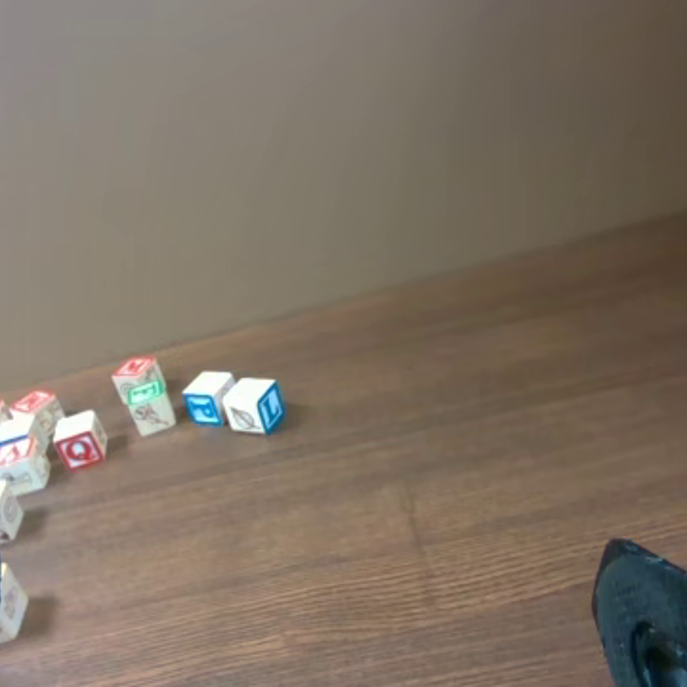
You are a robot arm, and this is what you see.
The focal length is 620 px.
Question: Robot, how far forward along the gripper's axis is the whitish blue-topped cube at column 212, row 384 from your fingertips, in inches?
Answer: 14 in.

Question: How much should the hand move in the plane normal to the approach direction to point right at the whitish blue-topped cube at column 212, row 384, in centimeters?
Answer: 7 cm left, then 16 cm down.

